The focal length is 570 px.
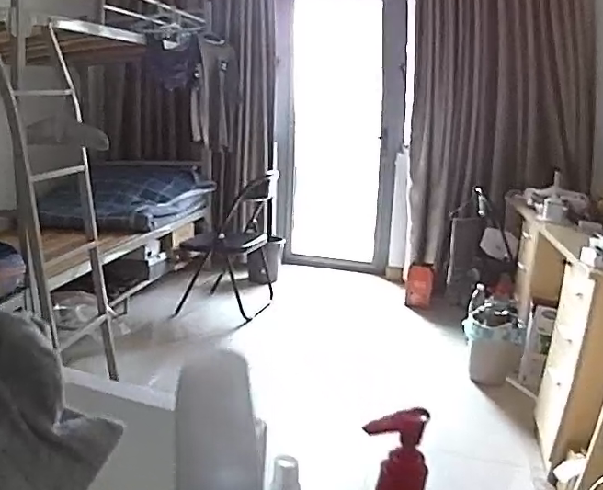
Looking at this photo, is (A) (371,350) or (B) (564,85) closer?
(A) (371,350)

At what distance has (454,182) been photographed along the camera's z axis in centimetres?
352.0

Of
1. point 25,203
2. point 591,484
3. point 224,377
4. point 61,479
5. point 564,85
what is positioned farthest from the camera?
point 564,85

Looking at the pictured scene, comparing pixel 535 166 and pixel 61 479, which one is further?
pixel 535 166

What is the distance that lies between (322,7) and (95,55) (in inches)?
62.56

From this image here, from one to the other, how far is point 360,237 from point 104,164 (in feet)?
6.09

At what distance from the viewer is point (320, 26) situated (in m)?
3.71

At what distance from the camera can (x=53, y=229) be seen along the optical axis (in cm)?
279.7

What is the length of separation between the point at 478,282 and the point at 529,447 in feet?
4.00

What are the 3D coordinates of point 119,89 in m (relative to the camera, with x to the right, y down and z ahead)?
(-1.272, -1.180, 3.876)

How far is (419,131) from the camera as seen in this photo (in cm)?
356.0

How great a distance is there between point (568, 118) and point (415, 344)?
184.6 centimetres

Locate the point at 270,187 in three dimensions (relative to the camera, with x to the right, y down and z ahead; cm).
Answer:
(-15.7, -30.7, 298.0)

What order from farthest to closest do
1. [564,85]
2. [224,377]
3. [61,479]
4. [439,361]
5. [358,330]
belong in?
[564,85] > [358,330] > [439,361] > [61,479] > [224,377]

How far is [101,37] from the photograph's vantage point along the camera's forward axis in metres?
2.33

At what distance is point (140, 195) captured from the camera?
324.2 centimetres

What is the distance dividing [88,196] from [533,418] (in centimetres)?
198.4

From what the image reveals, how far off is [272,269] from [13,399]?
3308mm

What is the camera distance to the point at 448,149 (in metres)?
3.51

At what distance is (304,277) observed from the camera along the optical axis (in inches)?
147.52

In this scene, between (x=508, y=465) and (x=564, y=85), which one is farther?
(x=564, y=85)

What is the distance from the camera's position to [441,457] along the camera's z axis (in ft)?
6.05

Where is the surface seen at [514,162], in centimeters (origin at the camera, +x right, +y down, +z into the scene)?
(137.0, -57.9, 345.0)
